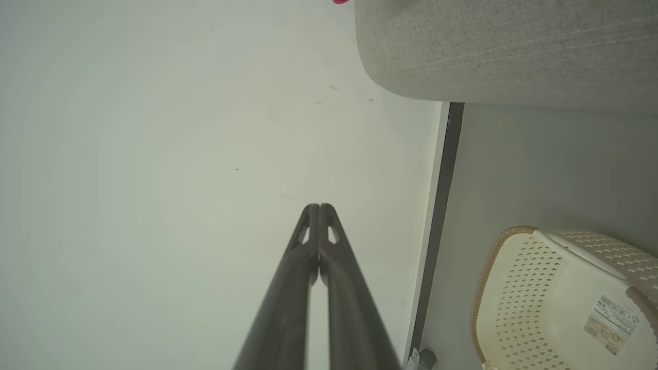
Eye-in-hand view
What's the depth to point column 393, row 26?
267 mm
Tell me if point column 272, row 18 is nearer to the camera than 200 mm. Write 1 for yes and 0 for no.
0
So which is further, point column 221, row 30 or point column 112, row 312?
Point column 112, row 312
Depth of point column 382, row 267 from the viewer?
838 mm
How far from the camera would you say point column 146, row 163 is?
586 mm
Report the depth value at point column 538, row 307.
475 mm
